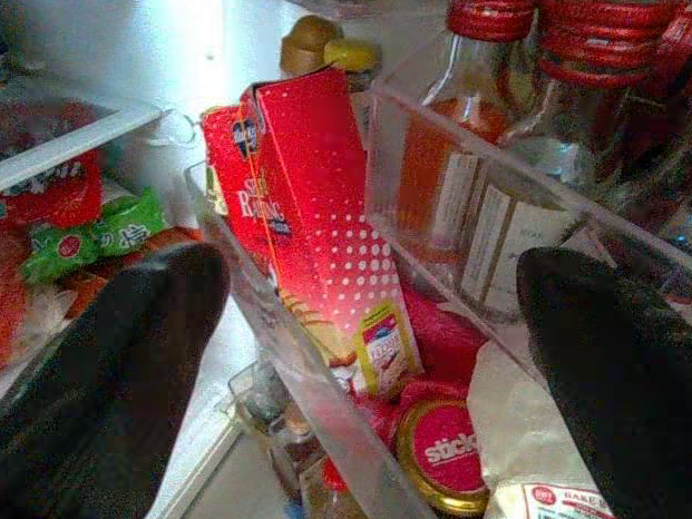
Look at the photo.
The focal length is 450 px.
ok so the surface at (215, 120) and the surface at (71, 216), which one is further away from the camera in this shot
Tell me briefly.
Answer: The more distant is the surface at (71, 216).
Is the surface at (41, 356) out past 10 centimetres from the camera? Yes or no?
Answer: No.
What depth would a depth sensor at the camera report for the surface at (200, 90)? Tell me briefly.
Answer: Around 48.4 centimetres.
